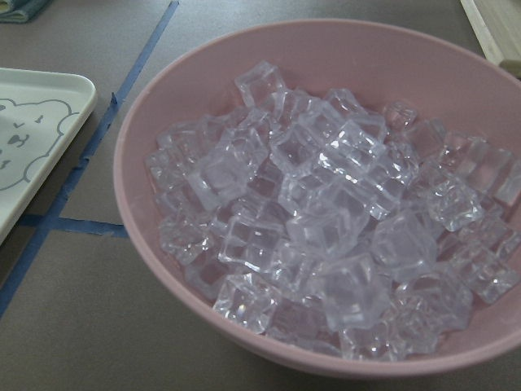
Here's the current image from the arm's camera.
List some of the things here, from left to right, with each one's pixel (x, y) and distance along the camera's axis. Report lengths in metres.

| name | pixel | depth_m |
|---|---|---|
| white tray | [41, 113] | 0.323 |
| clear ice cube | [180, 236] | 0.176 |
| clear ice cube | [247, 300] | 0.150 |
| clear ice cube | [251, 243] | 0.175 |
| clear ice cube | [256, 85] | 0.229 |
| clear ice cube | [294, 152] | 0.210 |
| clear ice cube | [321, 121] | 0.213 |
| clear ice cube | [343, 101] | 0.233 |
| clear ice cube | [352, 293] | 0.153 |
| pink bowl | [380, 63] | 0.238 |
| clear ice cube | [399, 116] | 0.237 |
| clear ice cube | [406, 251] | 0.178 |
| clear ice cube | [426, 138] | 0.223 |
| clear ice cube | [448, 300] | 0.168 |
| clear ice cube | [451, 203] | 0.193 |
| clear ice cube | [479, 268] | 0.174 |
| wooden board | [496, 24] | 0.388 |

